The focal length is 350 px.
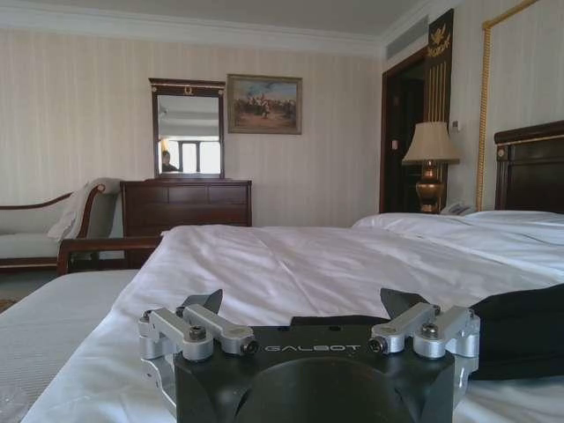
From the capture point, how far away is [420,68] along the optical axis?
12.066ft

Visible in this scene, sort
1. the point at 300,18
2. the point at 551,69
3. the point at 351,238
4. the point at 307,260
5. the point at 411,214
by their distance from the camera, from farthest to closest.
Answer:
1. the point at 300,18
2. the point at 551,69
3. the point at 411,214
4. the point at 351,238
5. the point at 307,260

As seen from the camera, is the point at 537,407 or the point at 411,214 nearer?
the point at 537,407

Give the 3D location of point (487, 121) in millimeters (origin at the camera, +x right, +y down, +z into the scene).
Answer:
(1470, -691, 2503)

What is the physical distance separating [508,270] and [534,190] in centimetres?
153.1

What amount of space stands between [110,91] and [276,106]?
167.3cm

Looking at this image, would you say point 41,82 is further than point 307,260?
Yes

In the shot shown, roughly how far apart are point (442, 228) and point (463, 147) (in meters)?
1.65

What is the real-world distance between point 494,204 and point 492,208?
7.3cm

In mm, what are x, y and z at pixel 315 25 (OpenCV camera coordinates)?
(327, -2015, 3634)

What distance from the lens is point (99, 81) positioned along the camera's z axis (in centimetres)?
338.2

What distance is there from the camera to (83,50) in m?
3.33

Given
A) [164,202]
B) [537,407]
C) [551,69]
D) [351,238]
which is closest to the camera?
[537,407]

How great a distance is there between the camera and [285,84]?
3774 mm

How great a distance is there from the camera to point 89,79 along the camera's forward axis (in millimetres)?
3361

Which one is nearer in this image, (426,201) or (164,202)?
(426,201)

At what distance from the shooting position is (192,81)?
3.48 meters

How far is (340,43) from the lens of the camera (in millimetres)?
3872

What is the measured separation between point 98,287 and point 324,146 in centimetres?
306.1

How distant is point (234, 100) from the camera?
144.43 inches

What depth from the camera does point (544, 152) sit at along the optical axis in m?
2.04

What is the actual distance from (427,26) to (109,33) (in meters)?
3.03

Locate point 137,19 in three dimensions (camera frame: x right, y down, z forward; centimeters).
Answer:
(-145.8, -194.1, 339.3)
